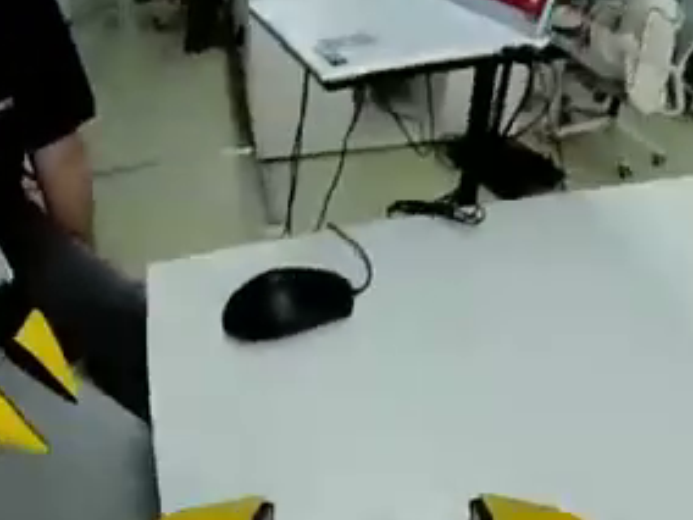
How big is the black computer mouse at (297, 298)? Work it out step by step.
Real span ≈ 11.1 cm
Endpoints: (222, 317), (350, 285)
Apparent span = √((350 - 222)² + (317 - 285)²) = 132 px
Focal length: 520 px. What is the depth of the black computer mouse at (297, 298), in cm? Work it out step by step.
Distance from the camera = focal length × real span / apparent span = 520 × 11.1 / 132 = 43.7 cm
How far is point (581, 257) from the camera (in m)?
0.503
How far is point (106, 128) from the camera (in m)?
2.533
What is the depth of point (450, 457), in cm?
34.0
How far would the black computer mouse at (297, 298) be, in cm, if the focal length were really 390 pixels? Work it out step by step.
Distance from the camera = focal length × real span / apparent span = 390 × 11.1 / 132 = 32.8 cm
